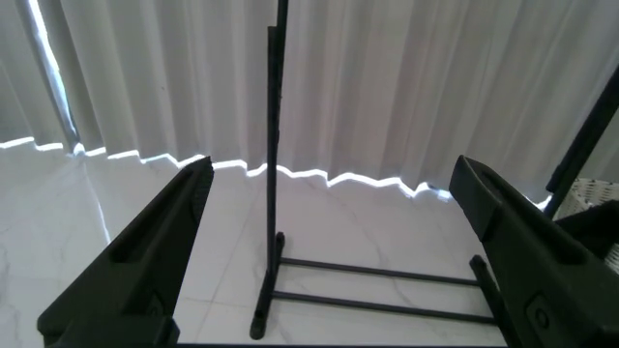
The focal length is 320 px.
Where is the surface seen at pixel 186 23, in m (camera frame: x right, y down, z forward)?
(-0.523, -0.652, 1.343)

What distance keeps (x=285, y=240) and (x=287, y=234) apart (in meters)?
0.03

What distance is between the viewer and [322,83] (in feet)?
4.68

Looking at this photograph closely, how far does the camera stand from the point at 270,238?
904mm

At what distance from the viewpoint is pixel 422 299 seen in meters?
0.99

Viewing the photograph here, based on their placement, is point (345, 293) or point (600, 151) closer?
point (345, 293)

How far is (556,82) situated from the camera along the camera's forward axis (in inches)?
51.73

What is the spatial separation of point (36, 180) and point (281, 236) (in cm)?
113.4

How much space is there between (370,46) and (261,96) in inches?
21.06

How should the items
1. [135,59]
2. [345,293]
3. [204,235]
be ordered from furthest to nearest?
[135,59], [204,235], [345,293]

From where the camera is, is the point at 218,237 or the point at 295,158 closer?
the point at 218,237

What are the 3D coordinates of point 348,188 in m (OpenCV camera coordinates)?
(0.199, 0.063, 1.532)

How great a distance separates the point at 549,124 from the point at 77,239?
6.468 ft

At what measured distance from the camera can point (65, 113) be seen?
1524 millimetres

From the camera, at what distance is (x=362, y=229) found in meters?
1.27

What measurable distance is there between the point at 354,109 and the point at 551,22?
82.2 centimetres

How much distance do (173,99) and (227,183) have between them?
1.558ft

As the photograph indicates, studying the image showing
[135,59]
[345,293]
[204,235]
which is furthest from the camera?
[135,59]

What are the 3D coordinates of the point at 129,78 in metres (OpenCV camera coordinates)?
(-0.818, -0.442, 1.428)

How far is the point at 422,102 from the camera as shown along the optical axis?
4.598ft

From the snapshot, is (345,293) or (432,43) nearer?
(345,293)

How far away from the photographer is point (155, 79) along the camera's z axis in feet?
4.79

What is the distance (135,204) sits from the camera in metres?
1.28
